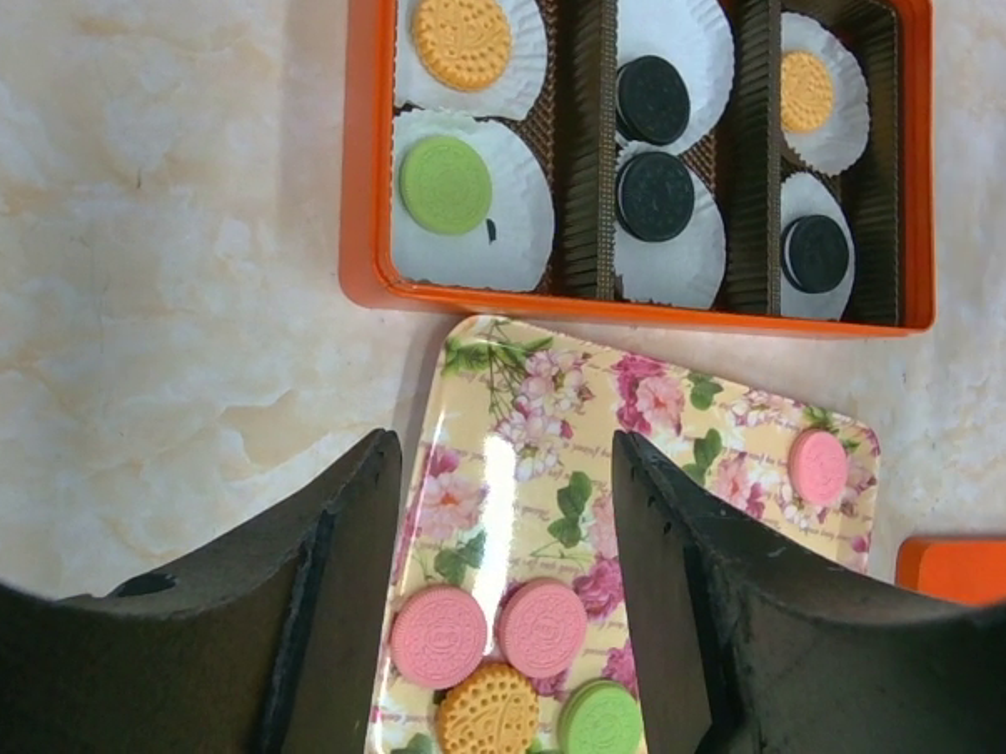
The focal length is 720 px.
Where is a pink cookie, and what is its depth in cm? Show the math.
Location: (441, 624)
Opposite edges: (438, 586), (438, 688)
Size in pixels = 688 - 586 = 102 px
Physical size ≈ 4.5 cm
Depth = focal length * physical size / size in pixels = 720 * 4.5 / 102 = 31.8 cm
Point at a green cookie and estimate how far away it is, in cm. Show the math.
Location: (446, 179)
Opposite edges: (445, 137), (445, 234)
Size in pixels = 234 - 137 = 97 px
Physical size ≈ 4.3 cm
Depth = focal length * physical size / size in pixels = 720 * 4.3 / 97 = 31.9 cm
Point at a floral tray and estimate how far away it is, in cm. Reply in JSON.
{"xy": [509, 516], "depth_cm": 34.0}
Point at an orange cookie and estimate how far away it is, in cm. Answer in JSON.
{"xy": [459, 20], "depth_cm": 32.5}
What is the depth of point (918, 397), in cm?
48.4
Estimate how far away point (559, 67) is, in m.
0.35
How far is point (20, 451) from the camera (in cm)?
25.8
